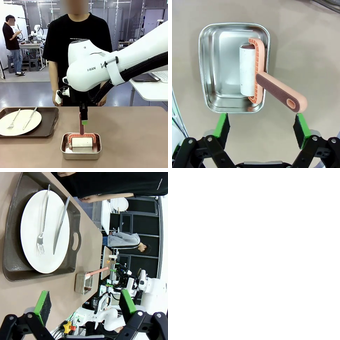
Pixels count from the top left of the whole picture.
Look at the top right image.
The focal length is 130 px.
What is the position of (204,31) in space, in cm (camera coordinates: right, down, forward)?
(-9.2, -9.1, 19.9)

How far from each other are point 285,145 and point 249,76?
1.065 feet

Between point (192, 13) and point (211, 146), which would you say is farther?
point (192, 13)

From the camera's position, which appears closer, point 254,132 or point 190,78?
point 190,78

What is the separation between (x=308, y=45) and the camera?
0.889ft

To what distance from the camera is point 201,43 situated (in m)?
0.207

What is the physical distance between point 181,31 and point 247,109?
0.777ft

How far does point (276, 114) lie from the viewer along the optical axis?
0.354m

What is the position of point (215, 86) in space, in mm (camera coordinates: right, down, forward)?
(-99, 5, 296)

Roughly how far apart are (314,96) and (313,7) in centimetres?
24.0

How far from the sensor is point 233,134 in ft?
1.248

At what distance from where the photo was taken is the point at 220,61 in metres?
0.278

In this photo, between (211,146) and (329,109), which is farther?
(329,109)

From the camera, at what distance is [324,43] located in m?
0.270

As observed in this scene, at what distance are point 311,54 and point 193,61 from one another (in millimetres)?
281

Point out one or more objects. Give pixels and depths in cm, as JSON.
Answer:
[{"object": "pink-handled lint roller", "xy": [277, 89], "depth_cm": 18.1}, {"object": "steel pan", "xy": [218, 62], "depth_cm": 27.8}]

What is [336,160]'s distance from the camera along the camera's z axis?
2.52 inches

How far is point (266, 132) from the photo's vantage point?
38.5cm
